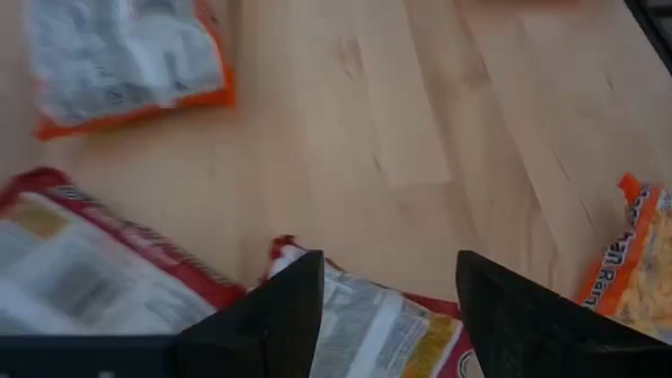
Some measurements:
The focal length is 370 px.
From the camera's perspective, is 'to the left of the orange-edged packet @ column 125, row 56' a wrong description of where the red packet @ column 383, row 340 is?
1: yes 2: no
1
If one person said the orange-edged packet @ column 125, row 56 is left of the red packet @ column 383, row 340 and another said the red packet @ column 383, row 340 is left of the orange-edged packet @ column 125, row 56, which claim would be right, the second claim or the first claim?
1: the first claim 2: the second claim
1
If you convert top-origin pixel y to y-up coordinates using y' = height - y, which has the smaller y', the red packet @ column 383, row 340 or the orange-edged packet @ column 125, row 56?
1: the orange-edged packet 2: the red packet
2
